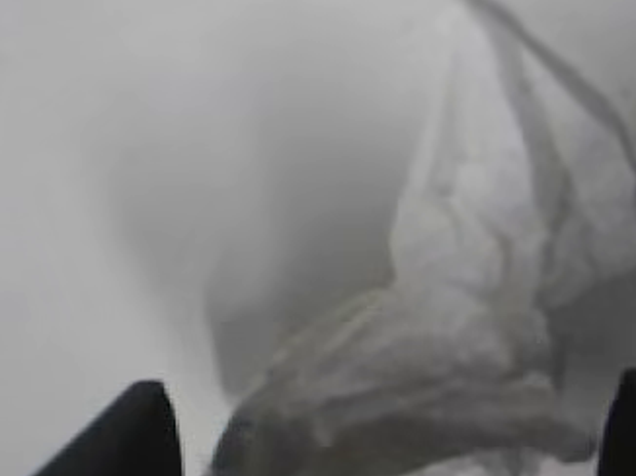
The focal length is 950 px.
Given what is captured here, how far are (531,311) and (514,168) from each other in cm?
1.8

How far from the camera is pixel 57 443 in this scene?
0.15m

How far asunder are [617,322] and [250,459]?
50 millimetres

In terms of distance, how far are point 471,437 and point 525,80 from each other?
0.04 metres

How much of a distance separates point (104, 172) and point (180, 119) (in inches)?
0.54

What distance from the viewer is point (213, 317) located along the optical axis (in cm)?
13.6

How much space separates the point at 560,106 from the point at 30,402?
9.3cm

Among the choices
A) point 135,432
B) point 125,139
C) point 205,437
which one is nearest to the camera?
point 135,432

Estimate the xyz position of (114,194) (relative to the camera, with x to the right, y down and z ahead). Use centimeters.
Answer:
(-2.6, -0.6, 12.8)

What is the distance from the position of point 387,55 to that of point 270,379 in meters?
0.04

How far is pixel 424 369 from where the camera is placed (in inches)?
4.45

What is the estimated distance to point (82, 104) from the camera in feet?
0.40

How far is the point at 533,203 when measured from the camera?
11.5cm

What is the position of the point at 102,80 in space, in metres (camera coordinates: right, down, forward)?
(-0.026, -0.019, 0.120)

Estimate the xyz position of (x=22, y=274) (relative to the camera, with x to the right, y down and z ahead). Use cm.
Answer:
(-4.1, 0.5, 13.8)

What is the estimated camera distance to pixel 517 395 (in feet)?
0.37

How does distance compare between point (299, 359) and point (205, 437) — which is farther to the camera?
point (205, 437)

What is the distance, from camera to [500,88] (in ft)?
0.36

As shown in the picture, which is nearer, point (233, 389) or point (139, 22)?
point (139, 22)

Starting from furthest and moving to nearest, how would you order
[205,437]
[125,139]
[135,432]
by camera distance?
[205,437] > [125,139] > [135,432]

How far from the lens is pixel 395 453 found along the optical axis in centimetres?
11.3

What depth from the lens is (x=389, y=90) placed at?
0.371ft

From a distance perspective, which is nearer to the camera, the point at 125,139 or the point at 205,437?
the point at 125,139
